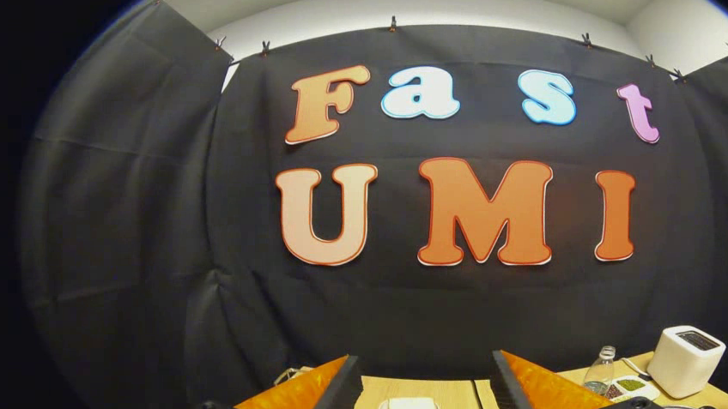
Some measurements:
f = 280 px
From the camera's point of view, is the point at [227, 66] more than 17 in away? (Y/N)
Y.

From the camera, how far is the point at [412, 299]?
Around 28.2 in.

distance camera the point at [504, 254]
Around 25.6 in.

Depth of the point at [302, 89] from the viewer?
Around 38.0 in.

